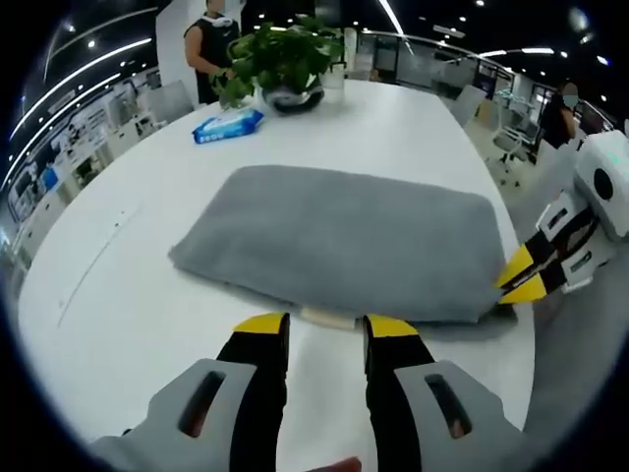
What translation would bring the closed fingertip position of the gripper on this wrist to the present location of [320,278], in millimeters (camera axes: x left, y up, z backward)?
(-2, 13, -29)

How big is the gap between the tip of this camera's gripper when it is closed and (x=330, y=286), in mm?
28

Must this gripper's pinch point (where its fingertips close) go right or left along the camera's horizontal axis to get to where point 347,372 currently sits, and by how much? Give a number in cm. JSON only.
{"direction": "right", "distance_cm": 2.0}

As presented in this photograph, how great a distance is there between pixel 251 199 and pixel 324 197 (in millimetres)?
82

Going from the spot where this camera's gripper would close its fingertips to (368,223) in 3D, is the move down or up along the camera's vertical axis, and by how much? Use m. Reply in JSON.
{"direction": "up", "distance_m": 0.055}

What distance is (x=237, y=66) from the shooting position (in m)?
0.38

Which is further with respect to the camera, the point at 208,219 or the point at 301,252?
the point at 208,219

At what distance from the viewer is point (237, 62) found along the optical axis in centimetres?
38.0

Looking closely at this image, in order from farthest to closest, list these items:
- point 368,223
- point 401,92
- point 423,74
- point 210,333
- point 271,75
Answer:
point 423,74
point 401,92
point 271,75
point 368,223
point 210,333

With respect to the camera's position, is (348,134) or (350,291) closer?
(350,291)

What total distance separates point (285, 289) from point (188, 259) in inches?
4.09

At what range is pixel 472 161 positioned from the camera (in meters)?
0.34

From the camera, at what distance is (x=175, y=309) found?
145 mm

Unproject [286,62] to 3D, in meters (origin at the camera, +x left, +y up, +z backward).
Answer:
(0.086, 0.403, -0.385)

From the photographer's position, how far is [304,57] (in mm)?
389

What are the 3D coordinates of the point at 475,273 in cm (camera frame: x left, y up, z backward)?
(-13.2, -3.9, -14.1)

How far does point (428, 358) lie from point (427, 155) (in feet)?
1.23

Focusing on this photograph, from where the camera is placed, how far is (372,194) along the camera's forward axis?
0.22m

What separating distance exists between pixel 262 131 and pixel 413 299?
0.46 m

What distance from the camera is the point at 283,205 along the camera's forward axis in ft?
0.69

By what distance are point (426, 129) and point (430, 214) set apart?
0.41 m

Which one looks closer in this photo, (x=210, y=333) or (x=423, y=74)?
(x=210, y=333)

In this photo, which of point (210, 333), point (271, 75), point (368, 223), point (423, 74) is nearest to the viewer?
point (210, 333)

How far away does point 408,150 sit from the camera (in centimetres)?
35.5

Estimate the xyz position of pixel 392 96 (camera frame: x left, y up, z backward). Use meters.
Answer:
(-0.335, 0.620, -0.804)

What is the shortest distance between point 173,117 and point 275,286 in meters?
2.43

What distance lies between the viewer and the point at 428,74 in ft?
12.91
